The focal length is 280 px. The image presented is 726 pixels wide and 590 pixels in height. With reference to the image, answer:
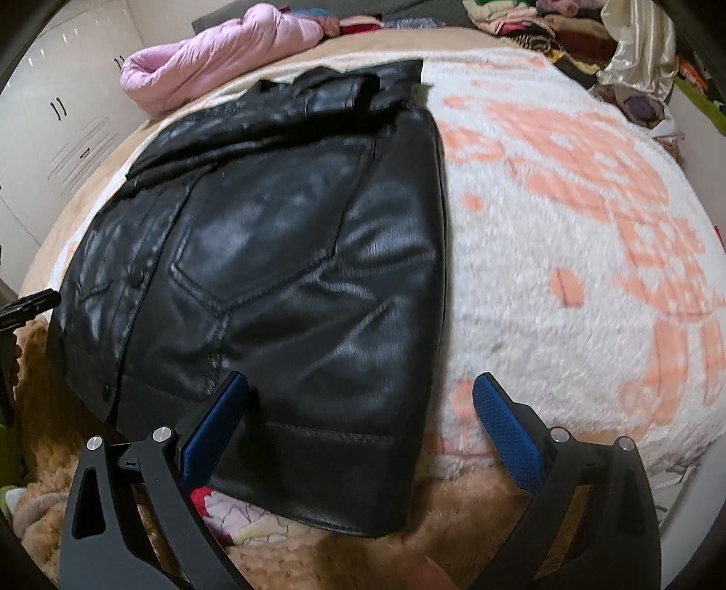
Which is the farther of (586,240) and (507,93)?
(507,93)

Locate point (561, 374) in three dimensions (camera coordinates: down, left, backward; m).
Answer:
(0.033, -0.089, -0.097)

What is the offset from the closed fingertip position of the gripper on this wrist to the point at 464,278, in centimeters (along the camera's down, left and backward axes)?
(-4.6, -4.9, -0.1)

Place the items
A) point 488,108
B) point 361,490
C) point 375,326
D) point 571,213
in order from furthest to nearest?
point 488,108 → point 571,213 → point 375,326 → point 361,490

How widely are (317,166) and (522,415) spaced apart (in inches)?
7.49

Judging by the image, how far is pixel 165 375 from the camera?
0.130m

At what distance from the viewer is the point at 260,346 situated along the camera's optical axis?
12.3 cm

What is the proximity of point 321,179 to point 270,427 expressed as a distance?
0.151 metres

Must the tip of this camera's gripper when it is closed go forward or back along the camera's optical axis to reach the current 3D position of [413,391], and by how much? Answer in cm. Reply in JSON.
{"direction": "back", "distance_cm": 3.1}

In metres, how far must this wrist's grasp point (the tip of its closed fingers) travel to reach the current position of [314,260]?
0.061

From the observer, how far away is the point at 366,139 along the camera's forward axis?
0.195 meters

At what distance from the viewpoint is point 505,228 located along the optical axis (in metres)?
0.139

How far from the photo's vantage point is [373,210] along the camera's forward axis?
0.140 m

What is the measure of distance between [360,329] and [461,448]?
6.5 cm

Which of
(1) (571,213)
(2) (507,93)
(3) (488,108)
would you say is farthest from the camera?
(2) (507,93)

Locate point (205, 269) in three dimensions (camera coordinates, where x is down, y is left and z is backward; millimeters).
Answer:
(-18, 98, -155)

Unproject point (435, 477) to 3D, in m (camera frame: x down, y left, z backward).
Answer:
(0.071, -0.029, -0.091)

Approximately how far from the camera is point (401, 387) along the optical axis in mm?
99

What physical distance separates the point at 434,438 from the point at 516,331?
5.9cm

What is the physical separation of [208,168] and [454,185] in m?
0.233

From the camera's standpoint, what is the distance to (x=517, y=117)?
20.8 cm

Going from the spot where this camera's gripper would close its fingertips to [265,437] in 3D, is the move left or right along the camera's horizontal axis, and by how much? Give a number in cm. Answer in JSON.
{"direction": "left", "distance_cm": 4.1}

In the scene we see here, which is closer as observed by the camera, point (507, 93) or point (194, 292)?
point (194, 292)

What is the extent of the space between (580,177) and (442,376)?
0.190 metres

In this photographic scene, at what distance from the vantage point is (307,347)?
11.6cm

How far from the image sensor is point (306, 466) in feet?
0.303
